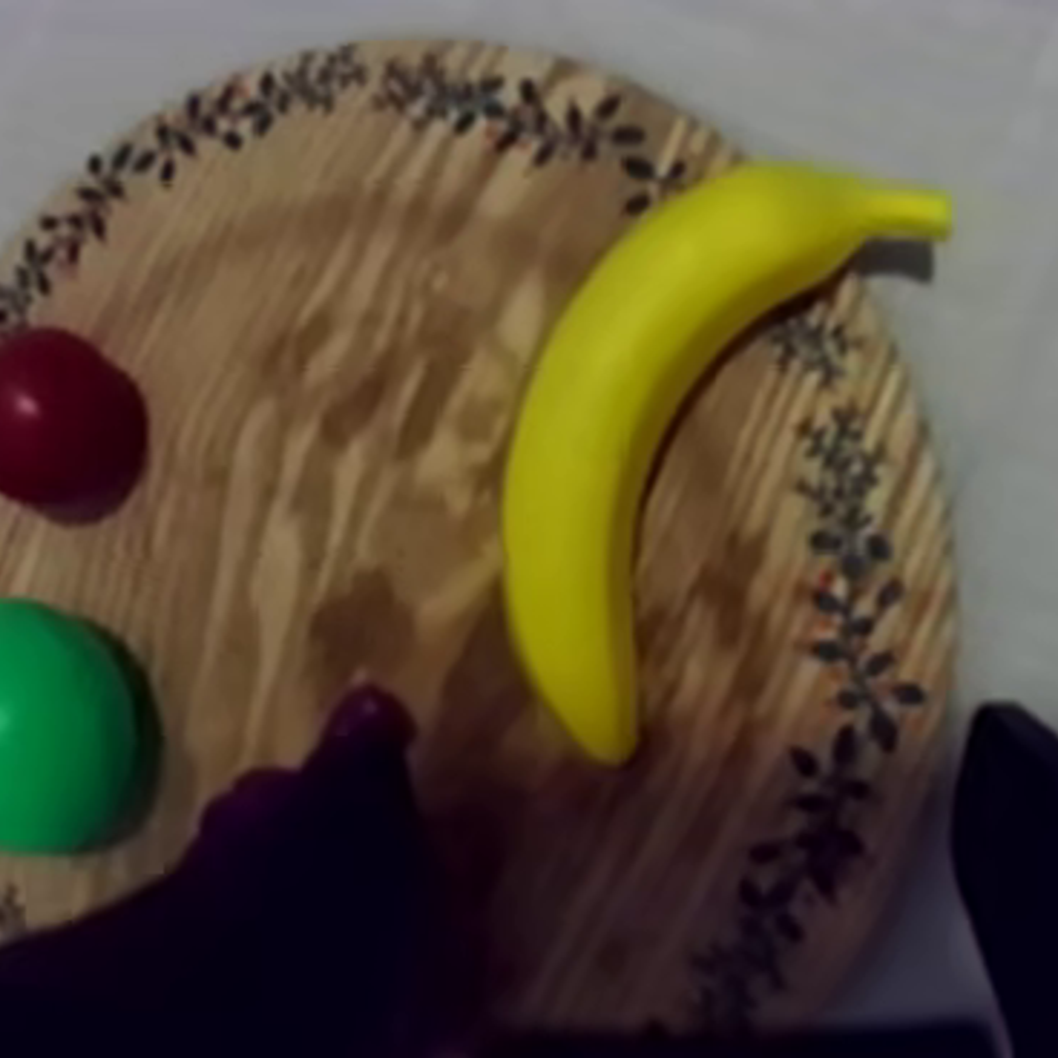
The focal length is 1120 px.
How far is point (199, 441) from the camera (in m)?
0.307
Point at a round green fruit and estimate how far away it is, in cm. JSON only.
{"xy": [24, 720], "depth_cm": 24.5}
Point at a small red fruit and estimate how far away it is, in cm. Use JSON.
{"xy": [58, 418], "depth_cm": 26.9}
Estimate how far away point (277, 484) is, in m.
0.303
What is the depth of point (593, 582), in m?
0.254
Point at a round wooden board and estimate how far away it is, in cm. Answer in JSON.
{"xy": [323, 329], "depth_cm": 30.9}
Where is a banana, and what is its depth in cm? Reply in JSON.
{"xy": [622, 432], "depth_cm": 25.5}
